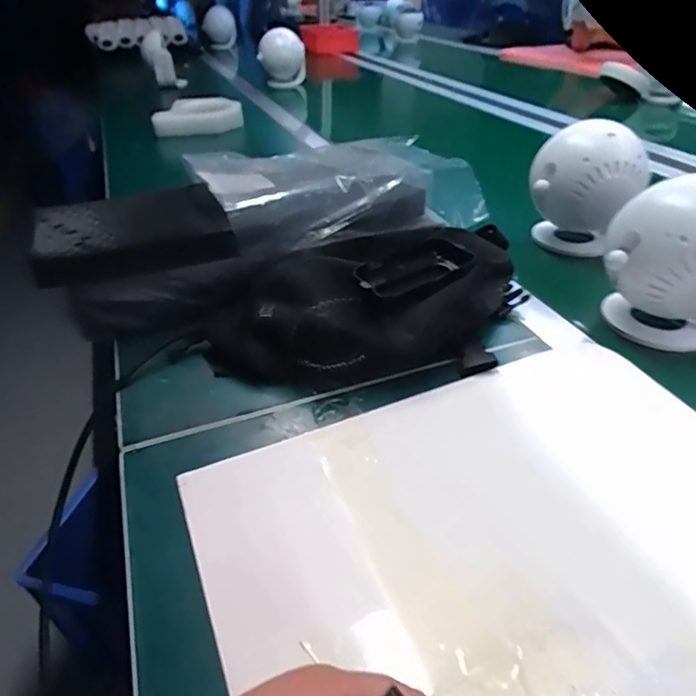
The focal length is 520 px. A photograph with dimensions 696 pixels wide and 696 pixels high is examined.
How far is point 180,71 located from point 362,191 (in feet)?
3.857

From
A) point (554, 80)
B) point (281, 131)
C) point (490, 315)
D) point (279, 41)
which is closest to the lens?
point (490, 315)

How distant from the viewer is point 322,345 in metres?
0.407

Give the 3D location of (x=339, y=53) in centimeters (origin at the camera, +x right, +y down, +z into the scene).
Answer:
(-3.0, -104.4, 185.2)

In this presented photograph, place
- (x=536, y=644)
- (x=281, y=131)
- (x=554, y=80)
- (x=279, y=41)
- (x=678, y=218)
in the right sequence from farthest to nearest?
(x=554, y=80)
(x=279, y=41)
(x=281, y=131)
(x=678, y=218)
(x=536, y=644)

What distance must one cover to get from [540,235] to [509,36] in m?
1.597

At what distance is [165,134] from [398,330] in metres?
0.768

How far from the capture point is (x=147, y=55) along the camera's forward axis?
50.27 inches

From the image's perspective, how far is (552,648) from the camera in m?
0.250

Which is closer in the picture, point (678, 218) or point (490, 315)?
point (678, 218)

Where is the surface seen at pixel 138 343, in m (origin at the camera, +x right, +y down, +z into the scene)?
(-0.192, -0.004, 0.477)

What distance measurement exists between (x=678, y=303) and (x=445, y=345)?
7.34 inches

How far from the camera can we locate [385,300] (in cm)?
42.6

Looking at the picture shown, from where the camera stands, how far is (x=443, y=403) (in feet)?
1.297

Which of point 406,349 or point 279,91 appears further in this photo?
point 279,91

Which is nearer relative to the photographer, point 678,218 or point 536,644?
point 536,644

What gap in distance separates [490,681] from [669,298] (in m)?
0.319

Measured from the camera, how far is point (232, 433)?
37.2cm

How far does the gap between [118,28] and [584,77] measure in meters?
1.570

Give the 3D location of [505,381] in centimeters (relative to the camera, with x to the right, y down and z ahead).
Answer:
(12.4, 2.6, 41.2)

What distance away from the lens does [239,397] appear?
0.402 m

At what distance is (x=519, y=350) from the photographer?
45.1 cm

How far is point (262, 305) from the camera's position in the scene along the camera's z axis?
0.436 meters
